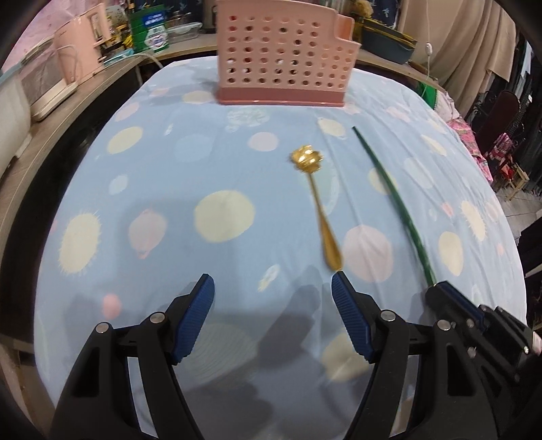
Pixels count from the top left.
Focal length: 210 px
Prompt: How far from the spot at pixel (318, 95) is the spot at pixel (368, 210)? Answer in centimeters.
Response: approx. 18.0 cm

Prompt: Between the spot at pixel (122, 234) and the spot at pixel (113, 177), what's closest to the camera?
Response: the spot at pixel (122, 234)

Prompt: What's the z-distance of the spot at pixel (179, 322) from the camera? Answer in centimeters.
Response: approx. 7.2 cm

Prompt: How far is the spot at pixel (368, 210) from where the picture was taken? Answer in centimeters.
Response: approx. 16.6 cm

Prompt: Which has the larger depth value, the spot at pixel (343, 146) or the spot at pixel (318, 95)?
Response: the spot at pixel (318, 95)

